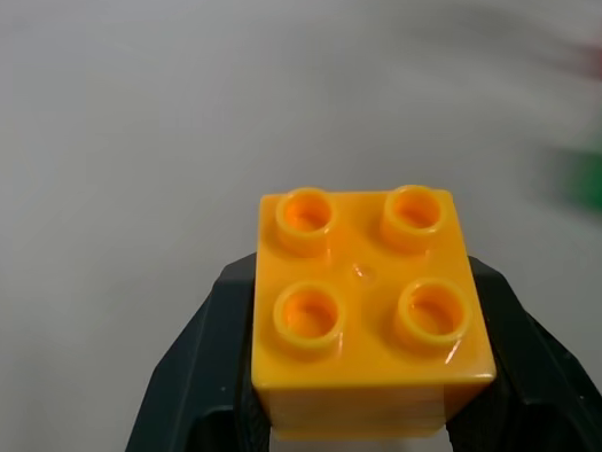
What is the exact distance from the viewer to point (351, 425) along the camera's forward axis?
0.074 meters

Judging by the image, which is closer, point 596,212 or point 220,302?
point 220,302

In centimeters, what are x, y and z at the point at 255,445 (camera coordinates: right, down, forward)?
(-0.7, 3.1, 6.3)

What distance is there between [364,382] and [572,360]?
0.030 m

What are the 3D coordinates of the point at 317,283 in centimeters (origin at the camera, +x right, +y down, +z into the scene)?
(0.2, 0.8, 6.5)

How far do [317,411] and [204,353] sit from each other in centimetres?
1.9

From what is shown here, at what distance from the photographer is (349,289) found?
0.069 m

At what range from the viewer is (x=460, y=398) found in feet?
0.217

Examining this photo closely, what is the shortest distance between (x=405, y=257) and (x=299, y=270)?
0.017 m

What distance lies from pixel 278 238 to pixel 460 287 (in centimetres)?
2.9

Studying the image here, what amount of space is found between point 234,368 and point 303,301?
1.4 cm

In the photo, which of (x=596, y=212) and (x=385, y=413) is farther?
(x=596, y=212)

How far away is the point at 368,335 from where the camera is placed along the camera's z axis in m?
0.064

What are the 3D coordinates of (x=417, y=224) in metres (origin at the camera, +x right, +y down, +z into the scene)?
(0.020, 0.000, 0.076)

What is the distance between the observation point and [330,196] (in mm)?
73

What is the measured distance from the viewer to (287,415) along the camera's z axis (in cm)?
7.0

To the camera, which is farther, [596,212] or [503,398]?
[596,212]

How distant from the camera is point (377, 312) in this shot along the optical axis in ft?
0.217

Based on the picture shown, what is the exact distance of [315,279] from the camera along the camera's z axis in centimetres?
7.0

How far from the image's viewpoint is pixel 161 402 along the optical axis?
0.059 metres

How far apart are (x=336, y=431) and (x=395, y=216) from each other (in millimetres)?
38
